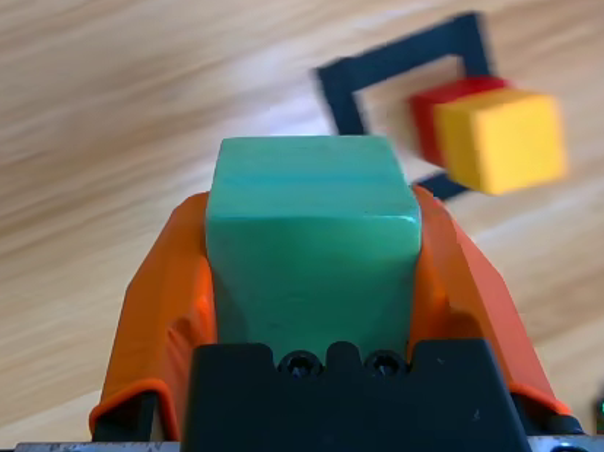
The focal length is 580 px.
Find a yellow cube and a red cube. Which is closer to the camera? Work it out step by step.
Yellow cube: at (501, 145), depth ≈ 25.5 cm
Red cube: at (423, 104), depth ≈ 31.2 cm
Compare the depths: 25.5 < 31.2
Answer: yellow cube
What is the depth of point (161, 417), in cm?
8.6
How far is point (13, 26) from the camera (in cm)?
28.7
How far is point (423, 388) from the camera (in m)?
0.074
